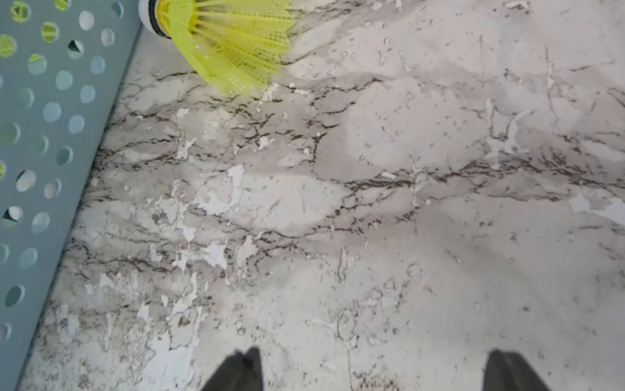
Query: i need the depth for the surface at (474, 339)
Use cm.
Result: About 18.9 cm
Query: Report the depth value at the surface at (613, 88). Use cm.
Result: About 19.0 cm
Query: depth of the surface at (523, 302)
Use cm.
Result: About 18.6 cm
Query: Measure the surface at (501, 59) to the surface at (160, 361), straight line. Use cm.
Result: About 20.2 cm
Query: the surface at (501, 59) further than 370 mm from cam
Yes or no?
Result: No
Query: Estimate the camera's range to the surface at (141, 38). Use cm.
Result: About 26.3 cm
